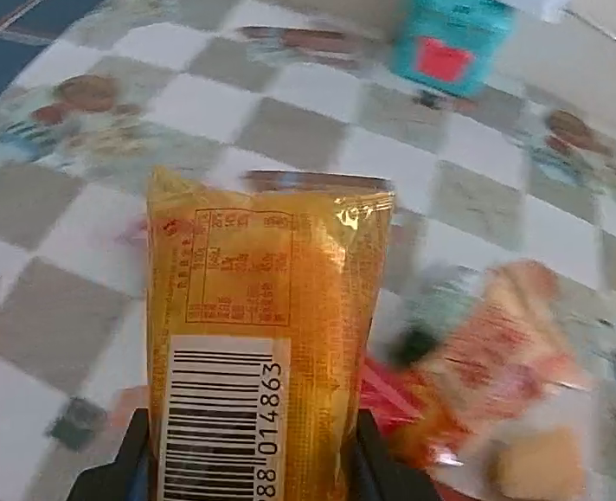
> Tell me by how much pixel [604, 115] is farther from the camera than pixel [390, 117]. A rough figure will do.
Pixel [604, 115] is 0.06 m farther back.
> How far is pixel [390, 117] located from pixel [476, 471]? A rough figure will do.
That's roughly 0.25 m.
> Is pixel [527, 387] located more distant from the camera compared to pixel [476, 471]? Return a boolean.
false
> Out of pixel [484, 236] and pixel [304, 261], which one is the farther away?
Pixel [484, 236] is further away.
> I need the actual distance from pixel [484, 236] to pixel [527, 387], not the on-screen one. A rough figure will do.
That's roughly 0.14 m.
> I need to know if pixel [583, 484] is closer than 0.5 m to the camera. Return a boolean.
true
